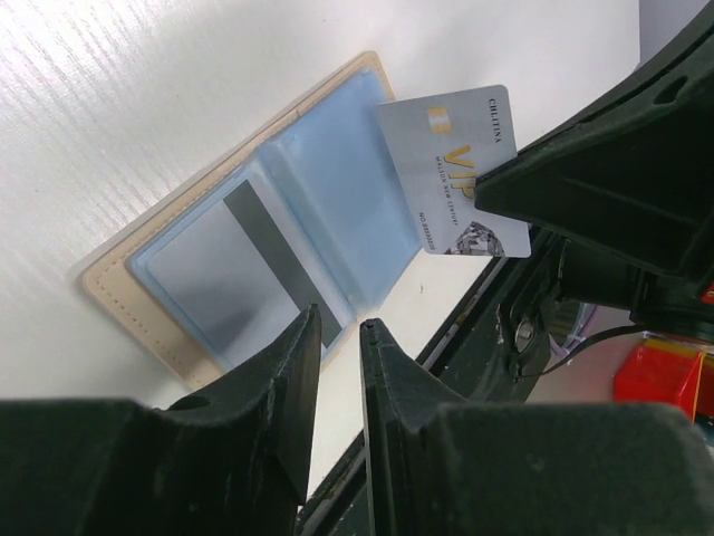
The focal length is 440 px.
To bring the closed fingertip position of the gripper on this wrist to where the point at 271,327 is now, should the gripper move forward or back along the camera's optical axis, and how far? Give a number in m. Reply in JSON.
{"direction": "forward", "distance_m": 0.032}

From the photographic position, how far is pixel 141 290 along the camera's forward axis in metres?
0.144

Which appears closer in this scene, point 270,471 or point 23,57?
point 270,471

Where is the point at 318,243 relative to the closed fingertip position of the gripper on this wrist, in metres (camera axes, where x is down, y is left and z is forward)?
(-0.032, 0.012, 0.043)

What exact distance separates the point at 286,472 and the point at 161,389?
89 mm

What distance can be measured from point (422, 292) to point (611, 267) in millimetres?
182

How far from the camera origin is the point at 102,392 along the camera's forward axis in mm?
145

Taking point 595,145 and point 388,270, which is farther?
point 388,270

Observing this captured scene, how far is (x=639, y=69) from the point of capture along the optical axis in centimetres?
14.5

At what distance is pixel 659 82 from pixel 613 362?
546 millimetres

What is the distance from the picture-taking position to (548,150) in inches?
6.15

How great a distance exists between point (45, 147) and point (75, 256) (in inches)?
1.27

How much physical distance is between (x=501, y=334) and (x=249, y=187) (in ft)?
0.823

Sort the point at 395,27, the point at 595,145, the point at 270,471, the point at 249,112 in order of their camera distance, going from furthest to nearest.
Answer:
the point at 395,27
the point at 249,112
the point at 595,145
the point at 270,471

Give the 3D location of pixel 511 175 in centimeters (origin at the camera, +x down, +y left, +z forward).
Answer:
(-3.8, -5.9, 16.9)

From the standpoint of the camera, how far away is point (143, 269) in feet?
0.465

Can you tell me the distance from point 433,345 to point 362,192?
12.7cm

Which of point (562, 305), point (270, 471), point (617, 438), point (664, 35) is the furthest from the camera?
point (664, 35)

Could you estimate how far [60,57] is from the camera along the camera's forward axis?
0.405 feet

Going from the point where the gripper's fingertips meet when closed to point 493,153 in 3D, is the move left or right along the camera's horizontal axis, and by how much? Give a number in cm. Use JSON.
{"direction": "right", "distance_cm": 5.9}

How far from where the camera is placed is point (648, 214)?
0.500 ft

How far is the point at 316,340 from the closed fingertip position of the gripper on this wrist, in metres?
0.014

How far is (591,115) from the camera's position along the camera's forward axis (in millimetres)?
150

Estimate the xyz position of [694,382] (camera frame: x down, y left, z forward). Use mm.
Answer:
(155, -475, 613)

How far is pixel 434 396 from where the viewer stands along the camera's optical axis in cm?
8.0

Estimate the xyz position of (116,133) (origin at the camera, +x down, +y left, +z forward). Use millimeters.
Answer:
(-44, 76, 136)

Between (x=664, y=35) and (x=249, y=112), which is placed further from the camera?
(x=664, y=35)
